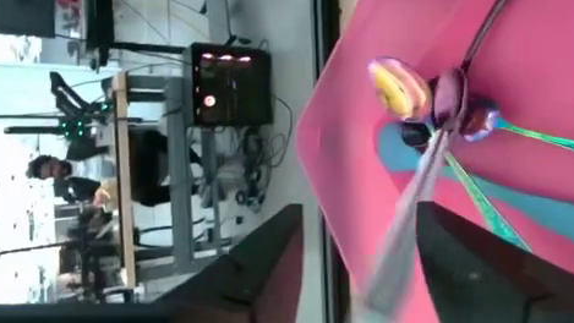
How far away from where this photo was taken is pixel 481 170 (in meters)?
0.241

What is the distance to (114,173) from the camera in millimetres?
2382

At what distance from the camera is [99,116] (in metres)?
2.559

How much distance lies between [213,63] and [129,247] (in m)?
1.121

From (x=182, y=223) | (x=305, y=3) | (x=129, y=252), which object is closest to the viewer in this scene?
(x=305, y=3)

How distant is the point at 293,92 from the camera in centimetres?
215.7

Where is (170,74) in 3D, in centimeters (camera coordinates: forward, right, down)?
(268.8, -76.6, -58.4)

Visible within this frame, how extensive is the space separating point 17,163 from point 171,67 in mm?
1736

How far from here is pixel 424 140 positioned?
0.256m

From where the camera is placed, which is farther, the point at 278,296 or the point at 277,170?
the point at 277,170

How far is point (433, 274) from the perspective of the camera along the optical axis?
91 mm

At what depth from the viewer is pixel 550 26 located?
197mm

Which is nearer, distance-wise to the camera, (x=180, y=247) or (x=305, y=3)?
(x=305, y=3)

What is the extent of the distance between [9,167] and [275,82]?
254.0 centimetres

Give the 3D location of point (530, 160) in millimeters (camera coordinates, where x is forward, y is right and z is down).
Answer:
(212, 137, 0)

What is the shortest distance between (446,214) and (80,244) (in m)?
2.957

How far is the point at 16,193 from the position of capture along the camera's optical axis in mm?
3502
